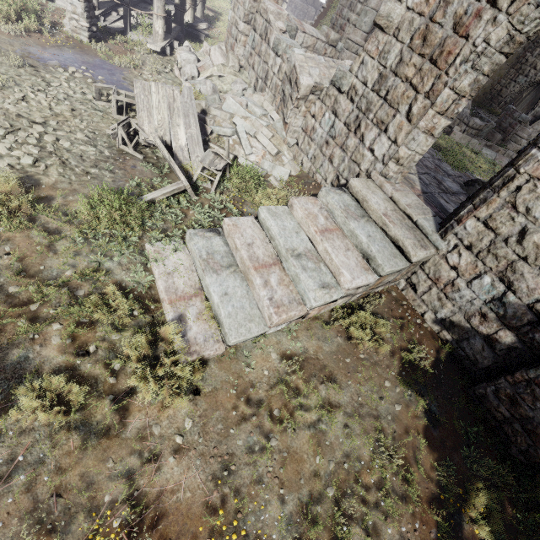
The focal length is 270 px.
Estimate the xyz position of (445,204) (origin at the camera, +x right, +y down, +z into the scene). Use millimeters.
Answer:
(4681, -1748, 7219)

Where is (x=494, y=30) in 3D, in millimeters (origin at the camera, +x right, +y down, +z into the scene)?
(3682, -3931, 4438)

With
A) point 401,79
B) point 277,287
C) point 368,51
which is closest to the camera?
point 277,287

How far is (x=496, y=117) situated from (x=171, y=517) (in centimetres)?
2644

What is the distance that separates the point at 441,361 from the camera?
5.45 meters

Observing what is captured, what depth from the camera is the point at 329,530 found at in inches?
144

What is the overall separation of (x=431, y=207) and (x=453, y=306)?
263 centimetres

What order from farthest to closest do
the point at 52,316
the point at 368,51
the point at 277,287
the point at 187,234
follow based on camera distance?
the point at 368,51 → the point at 187,234 → the point at 277,287 → the point at 52,316

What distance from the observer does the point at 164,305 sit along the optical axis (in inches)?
176

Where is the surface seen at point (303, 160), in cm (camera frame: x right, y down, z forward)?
(106, -348, 859)

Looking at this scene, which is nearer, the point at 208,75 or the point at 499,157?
the point at 208,75

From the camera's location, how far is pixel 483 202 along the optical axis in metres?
4.90

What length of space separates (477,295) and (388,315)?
5.39 ft

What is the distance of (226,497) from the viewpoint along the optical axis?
3.60m

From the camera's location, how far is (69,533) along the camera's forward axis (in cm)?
293

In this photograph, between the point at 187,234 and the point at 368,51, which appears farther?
the point at 368,51

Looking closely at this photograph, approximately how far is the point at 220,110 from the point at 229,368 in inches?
310

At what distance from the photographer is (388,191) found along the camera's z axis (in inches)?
247

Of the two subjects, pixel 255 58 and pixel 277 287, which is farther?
pixel 255 58

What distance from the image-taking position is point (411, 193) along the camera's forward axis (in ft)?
21.3

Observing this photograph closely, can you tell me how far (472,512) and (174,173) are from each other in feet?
27.7

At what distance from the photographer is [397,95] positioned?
5891 mm

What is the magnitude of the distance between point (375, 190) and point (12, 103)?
27.5ft
